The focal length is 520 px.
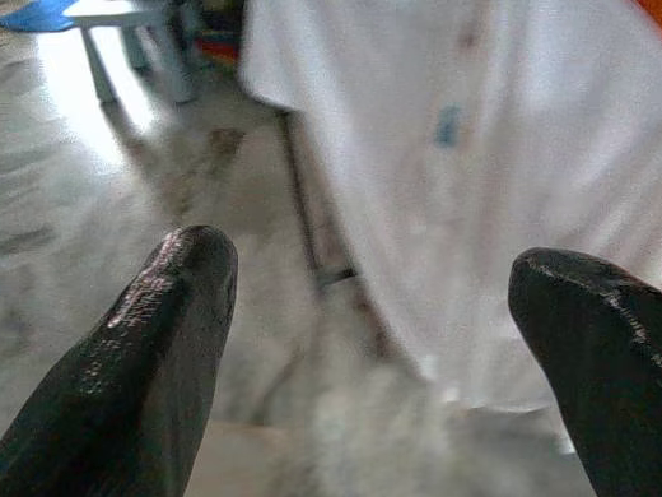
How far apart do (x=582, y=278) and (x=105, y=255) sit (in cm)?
110.0

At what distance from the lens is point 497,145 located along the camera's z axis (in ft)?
1.25

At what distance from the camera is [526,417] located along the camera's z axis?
2.732 feet

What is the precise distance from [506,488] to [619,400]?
32.37 inches

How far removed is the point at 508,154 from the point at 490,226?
0.07 meters

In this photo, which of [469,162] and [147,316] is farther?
[469,162]

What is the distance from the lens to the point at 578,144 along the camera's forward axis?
0.37 metres

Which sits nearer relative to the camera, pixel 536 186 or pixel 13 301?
pixel 536 186

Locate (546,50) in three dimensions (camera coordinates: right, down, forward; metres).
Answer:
(0.147, -0.136, 0.342)

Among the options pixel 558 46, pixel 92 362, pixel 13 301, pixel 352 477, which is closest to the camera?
pixel 92 362

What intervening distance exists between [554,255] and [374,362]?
808mm

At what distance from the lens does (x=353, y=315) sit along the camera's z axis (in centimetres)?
93.7

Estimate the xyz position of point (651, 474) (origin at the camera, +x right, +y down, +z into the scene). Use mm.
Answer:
(40, 28, 63)

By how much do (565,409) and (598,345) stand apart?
0.01 meters

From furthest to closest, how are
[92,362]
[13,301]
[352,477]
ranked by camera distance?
1. [13,301]
2. [352,477]
3. [92,362]

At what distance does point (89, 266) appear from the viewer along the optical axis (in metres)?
1.04

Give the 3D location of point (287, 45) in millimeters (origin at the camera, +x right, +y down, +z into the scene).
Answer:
(-43, -200, 502)

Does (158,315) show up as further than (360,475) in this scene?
No

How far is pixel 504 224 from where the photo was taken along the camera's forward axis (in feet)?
1.38

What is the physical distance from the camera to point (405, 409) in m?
0.83

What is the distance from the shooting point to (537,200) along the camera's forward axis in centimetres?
40.2

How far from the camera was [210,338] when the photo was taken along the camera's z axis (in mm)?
83

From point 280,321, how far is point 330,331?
92 mm
